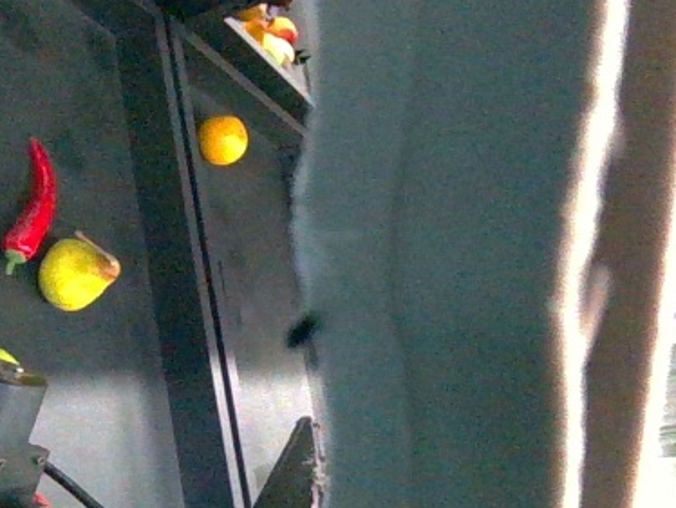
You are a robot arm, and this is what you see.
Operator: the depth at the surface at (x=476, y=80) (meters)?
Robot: 0.055
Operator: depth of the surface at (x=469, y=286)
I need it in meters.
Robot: 0.057
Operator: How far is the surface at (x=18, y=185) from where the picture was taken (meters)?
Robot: 0.682
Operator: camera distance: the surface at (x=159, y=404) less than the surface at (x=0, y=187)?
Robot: no
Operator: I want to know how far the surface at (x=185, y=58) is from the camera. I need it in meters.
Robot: 1.030
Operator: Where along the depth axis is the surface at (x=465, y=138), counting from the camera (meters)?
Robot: 0.055
